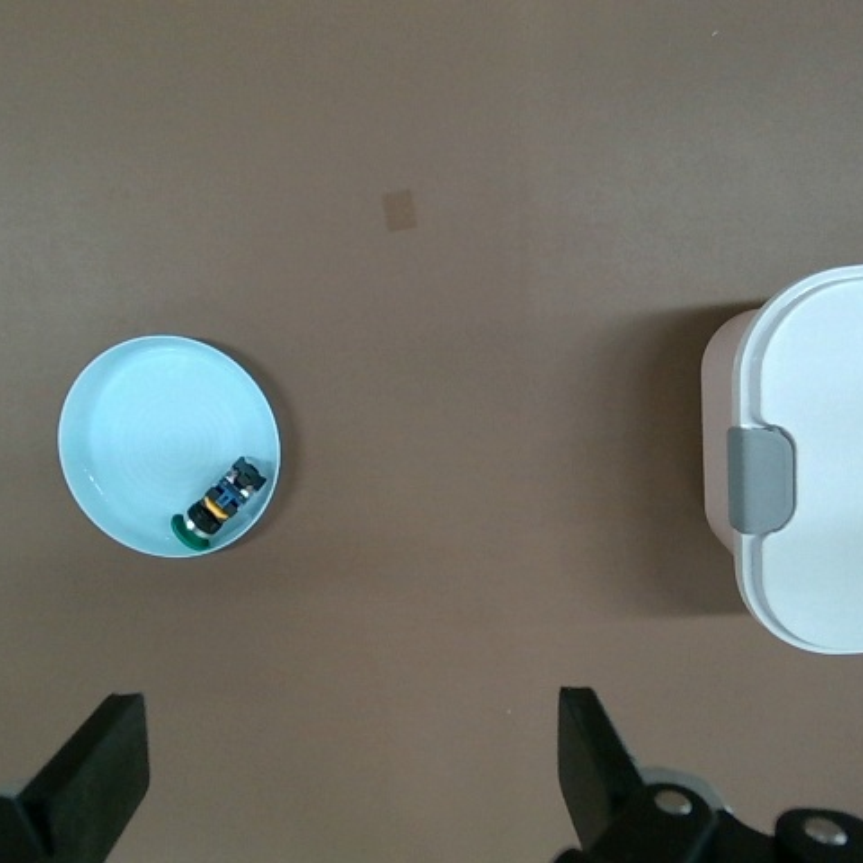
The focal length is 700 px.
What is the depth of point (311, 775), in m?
0.63
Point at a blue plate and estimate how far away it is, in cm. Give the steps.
Position in the image: (162, 412)
Edge pixels: (58, 446), (279, 446)
Span in pixels = 279 - 58 = 221 px
Actual span ≈ 18.4 cm
Distance = focal length * actual span / span in pixels = 700 * 18.4 / 221 = 58.3 cm
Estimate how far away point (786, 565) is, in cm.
42.4
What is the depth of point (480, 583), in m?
0.59
